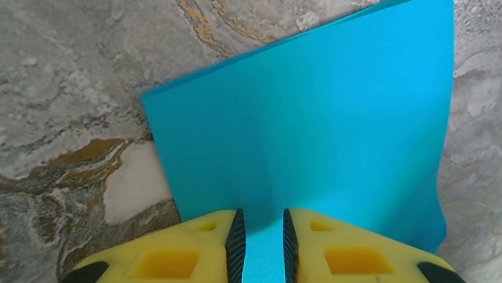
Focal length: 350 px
Q: what's the forward distance to the thin cyan-blue paper sheet at 325,120 from the fingertips along the gripper's pointing direction
A rough figure will do.
A: 18 millimeters
Q: Self-check: in my camera frame, up or down to aim at the thin cyan-blue paper sheet at 325,120?
A: up
Q: What's the sideways correction so the jaws line up with the thin cyan-blue paper sheet at 325,120? A rough figure will do.
A: right: 18 millimeters
